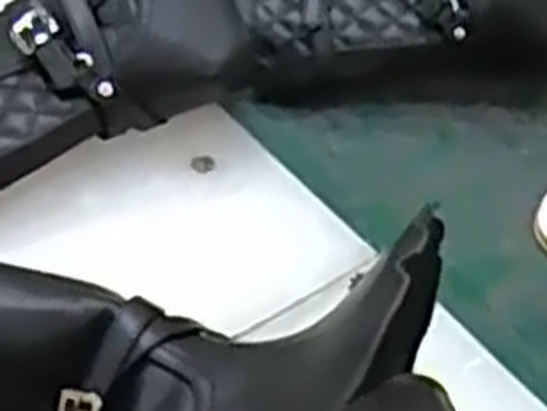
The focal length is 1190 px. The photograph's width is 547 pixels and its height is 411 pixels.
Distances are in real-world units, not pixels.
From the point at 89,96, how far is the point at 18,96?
3.2 cm

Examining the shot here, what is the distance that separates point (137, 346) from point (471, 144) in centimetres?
30.3

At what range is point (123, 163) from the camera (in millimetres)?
558

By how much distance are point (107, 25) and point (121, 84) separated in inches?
1.24

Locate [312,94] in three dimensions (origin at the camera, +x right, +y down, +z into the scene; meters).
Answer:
(0.022, -0.061, 0.657)

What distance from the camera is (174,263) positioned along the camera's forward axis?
553 millimetres

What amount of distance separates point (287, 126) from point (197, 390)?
0.28 metres

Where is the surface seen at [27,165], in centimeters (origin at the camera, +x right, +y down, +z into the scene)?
(-11.0, -1.8, 53.7)

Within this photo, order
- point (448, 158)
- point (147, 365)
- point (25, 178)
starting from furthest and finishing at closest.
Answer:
1. point (448, 158)
2. point (25, 178)
3. point (147, 365)

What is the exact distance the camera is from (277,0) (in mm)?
670

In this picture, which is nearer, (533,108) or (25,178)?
(25,178)

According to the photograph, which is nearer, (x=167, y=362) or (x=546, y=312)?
(x=167, y=362)

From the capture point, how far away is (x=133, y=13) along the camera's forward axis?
0.55 m

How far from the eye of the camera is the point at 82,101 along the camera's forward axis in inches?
21.38

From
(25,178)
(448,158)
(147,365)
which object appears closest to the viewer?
(147,365)

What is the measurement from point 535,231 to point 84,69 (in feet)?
0.79

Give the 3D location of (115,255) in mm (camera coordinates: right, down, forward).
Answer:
(-72, 23, 544)

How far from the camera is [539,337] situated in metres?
0.56

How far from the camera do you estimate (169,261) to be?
1.813 feet

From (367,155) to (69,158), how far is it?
0.603 feet

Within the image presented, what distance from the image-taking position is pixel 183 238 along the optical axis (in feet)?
1.83

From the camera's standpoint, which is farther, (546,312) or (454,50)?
(454,50)

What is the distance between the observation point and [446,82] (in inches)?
26.55
